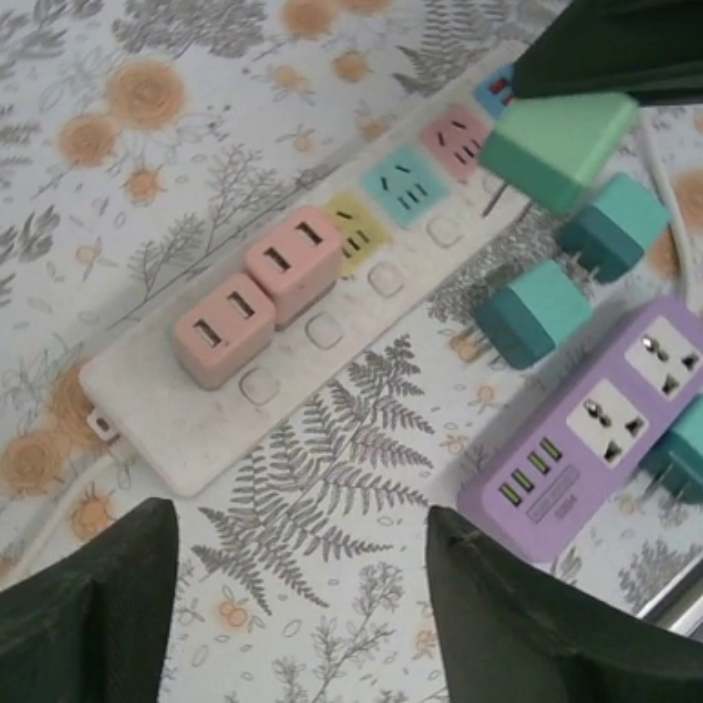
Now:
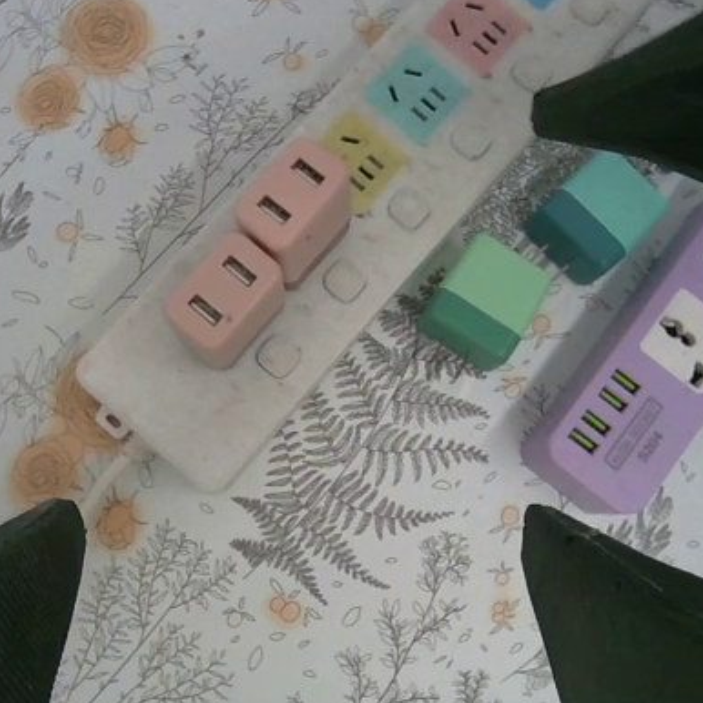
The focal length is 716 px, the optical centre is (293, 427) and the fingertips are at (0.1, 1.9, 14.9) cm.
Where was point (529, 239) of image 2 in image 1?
[477, 325]
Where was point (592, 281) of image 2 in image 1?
[529, 365]
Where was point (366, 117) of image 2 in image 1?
[360, 198]
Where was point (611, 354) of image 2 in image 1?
[541, 424]
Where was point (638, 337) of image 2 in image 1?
[565, 413]
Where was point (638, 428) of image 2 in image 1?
[557, 490]
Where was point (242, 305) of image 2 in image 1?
[239, 334]
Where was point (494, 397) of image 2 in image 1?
[439, 451]
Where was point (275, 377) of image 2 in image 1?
[254, 404]
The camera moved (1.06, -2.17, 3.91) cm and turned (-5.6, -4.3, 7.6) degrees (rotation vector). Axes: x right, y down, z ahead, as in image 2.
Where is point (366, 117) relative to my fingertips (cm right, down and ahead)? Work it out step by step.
Match in image 1: (360, 198)
Lens distortion: small, but the point shifts too little to triangulate reliably
Depth by eye ≈ 30.2 cm
Right of the camera = (x − centre x) × depth ÷ focal length = (366 − 293) × 30.2 ÷ 716 = 3.1 cm
Down from the camera = (y − centre y) × depth ÷ focal length = (117 − 427) × 30.2 ÷ 716 = -13.1 cm
From the fingertips = (right, down, depth) − fingertips = (3.1, -13.1, 30.2) − (0.1, 1.9, 14.9) = (3.0, -15.0, 15.3) cm
Would closing now pinch that exact spot? no
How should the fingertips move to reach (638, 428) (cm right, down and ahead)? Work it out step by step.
Match in image 1: (557, 490)
Lens distortion: small
Corrected for the turn = (557, 490) rotated by (5.6, 4.3, -7.6) degrees = (621, 381)
Shift in y = 381 − 428 = -47 px
Pixels from centre = 381 − 427 = -46 px
Depth = (focal length × move down − pixels from centre × move ahead) ÷ shift = (716 × (-2.17) − (-46) × 3.91) ÷ (-47) = (-1553.72 − (-179.86)) ÷ (-47) = -1373.86 ÷ (-47) = 29.2 cm
Right of the camera = (x − centre x) × depth ÷ focal length = (638 − 293) × 29.2 ÷ 716 = 14.1 cm
Down from the camera = (y − centre y) × depth ÷ focal length = (428 − 427) × 29.2 ÷ 716 = 0.0 cm
From the fingertips = (right, down, depth) − fingertips = (14.1, 0.0, 29.2) − (0.1, 1.9, 14.9) = (14.0, -1.9, 14.3) cm
Would closing now pinch that exact spot? no
